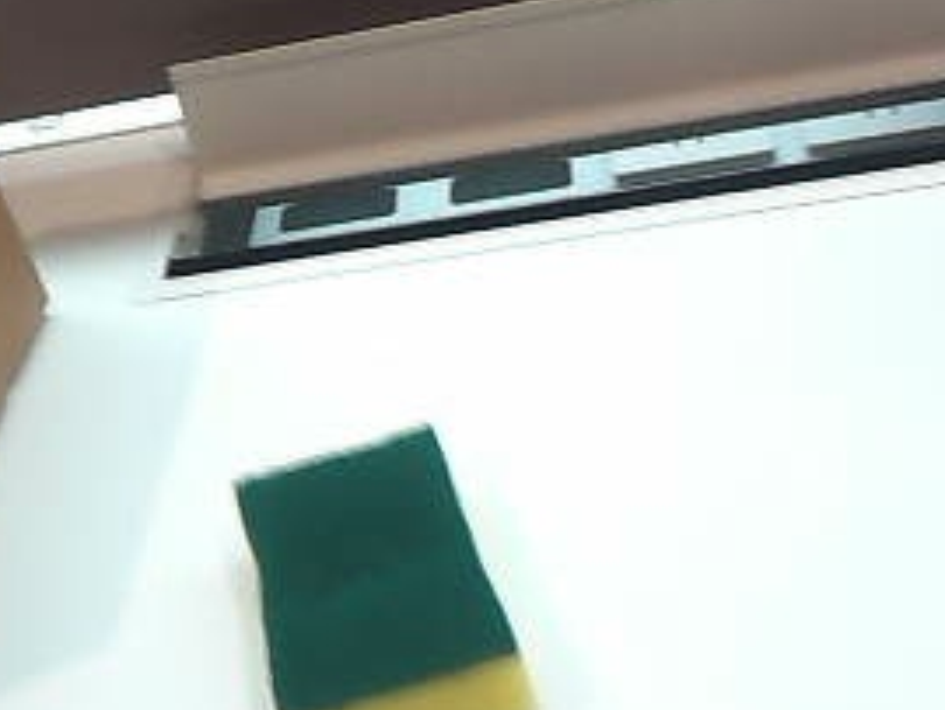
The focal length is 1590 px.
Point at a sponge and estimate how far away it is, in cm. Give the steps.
Position in the image: (376, 606)
Edges: (264, 643), (488, 573)
Size in pixels = √((488 - 264)² + (643 - 573)²) = 235 px
True size ≈ 6.8 cm
Depth = focal length · true size / size in pixels = 1590 · 6.8 / 235 = 46.0 cm
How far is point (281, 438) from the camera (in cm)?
58.0
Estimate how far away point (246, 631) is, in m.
0.50
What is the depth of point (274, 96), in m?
0.74
